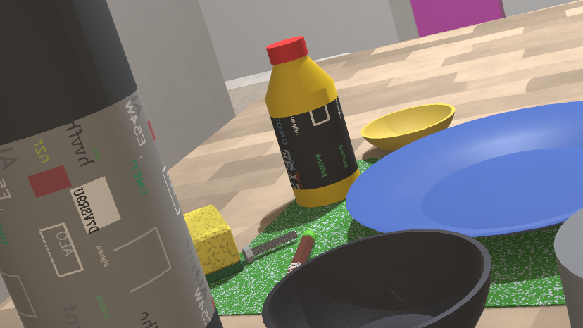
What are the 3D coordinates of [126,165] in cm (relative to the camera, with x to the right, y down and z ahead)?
(-7.1, 0.0, 33.9)

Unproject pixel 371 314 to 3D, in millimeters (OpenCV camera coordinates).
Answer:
(41, 78, 404)

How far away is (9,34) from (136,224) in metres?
0.10

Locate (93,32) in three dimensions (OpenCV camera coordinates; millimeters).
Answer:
(-84, -56, 330)

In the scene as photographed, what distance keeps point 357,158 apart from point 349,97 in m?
0.26

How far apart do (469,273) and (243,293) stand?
6.55 inches

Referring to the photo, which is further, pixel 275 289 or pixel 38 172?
pixel 275 289

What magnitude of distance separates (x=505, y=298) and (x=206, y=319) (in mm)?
150

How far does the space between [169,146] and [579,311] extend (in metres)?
0.89

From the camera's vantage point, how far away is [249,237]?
1.924 ft

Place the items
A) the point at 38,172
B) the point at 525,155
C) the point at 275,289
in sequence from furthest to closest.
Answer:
the point at 525,155 → the point at 275,289 → the point at 38,172

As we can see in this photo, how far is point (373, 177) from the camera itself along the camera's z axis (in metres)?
0.57

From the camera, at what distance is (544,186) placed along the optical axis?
1.648 ft

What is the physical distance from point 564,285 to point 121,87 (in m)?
0.20

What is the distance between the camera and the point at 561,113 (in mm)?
587

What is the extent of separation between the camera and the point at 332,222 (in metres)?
0.56

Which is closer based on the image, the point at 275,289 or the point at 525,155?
the point at 275,289

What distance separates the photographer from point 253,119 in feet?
3.22

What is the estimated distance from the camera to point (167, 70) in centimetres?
117.6

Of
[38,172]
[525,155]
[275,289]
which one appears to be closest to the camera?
[38,172]

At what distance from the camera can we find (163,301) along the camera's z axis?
0.35m

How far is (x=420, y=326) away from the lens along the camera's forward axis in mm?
314
